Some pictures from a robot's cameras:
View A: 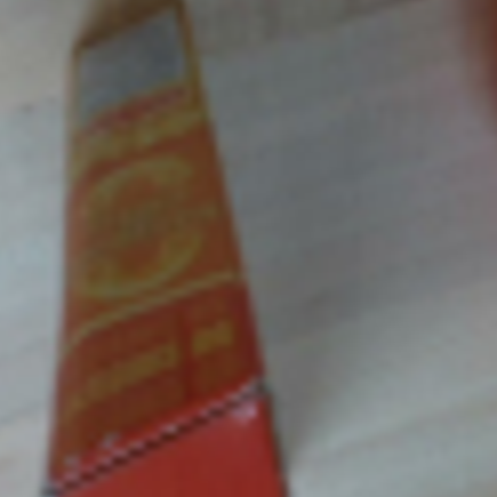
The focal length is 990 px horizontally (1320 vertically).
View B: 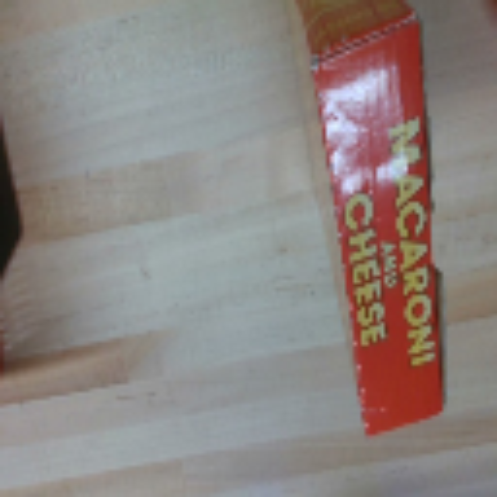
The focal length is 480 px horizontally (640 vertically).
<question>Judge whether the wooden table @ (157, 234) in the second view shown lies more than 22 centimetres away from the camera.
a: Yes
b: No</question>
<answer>a</answer>
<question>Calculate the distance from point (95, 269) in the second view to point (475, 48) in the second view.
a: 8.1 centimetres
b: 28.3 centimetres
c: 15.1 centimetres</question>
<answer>b</answer>
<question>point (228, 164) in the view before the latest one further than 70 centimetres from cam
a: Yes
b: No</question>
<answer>b</answer>
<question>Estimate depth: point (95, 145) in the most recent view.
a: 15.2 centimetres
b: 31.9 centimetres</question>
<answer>b</answer>
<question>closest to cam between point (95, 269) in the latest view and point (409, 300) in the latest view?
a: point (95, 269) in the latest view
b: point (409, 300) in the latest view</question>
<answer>b</answer>
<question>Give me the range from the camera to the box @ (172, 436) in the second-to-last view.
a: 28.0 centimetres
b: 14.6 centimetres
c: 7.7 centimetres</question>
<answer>b</answer>
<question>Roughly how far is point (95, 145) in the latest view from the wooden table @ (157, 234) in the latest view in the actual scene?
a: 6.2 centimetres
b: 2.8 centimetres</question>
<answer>a</answer>
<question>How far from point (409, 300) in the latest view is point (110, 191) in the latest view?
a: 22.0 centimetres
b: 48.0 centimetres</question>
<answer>a</answer>
